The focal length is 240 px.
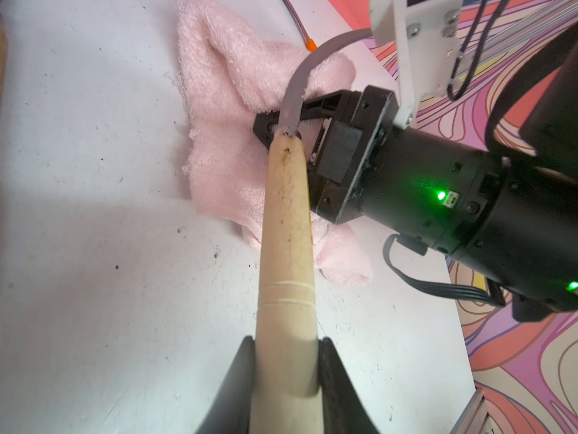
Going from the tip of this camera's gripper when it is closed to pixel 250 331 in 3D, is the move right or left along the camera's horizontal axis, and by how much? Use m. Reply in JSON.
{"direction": "left", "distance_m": 0.027}

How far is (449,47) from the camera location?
0.14m

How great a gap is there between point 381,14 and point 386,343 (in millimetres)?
325

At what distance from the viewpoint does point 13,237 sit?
0.11 m

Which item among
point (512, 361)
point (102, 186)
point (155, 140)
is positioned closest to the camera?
point (102, 186)

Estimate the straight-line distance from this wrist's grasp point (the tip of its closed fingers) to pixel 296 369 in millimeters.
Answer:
25

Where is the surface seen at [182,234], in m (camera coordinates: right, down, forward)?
(-0.073, 0.011, 0.163)

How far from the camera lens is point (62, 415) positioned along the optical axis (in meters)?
0.11

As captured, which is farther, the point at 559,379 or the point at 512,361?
the point at 512,361

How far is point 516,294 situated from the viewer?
131mm

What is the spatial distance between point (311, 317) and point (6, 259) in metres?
0.14

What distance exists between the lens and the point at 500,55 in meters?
0.61

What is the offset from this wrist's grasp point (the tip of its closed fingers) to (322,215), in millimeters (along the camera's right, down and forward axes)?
(20, -50, 34)

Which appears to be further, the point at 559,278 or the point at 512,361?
the point at 512,361

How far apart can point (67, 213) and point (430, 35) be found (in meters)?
0.21

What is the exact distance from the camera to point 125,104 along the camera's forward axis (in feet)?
0.51

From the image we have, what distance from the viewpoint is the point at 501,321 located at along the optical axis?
544 millimetres

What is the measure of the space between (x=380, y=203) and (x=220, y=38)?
14.5 cm

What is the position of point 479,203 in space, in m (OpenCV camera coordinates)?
(0.090, -0.006, 0.117)

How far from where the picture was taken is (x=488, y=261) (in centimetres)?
12.1

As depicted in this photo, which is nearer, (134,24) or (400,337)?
(134,24)

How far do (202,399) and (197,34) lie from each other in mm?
229

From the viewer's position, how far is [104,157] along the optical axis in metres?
0.14

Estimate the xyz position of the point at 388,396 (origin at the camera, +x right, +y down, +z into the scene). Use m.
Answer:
(0.117, 0.200, 0.295)

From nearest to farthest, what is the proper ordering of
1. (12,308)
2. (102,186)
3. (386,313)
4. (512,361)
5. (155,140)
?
(12,308) < (102,186) < (155,140) < (386,313) < (512,361)

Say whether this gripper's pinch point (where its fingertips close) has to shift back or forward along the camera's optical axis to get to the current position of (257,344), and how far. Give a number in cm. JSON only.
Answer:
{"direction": "back", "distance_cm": 1.9}

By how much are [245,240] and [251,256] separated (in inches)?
0.51
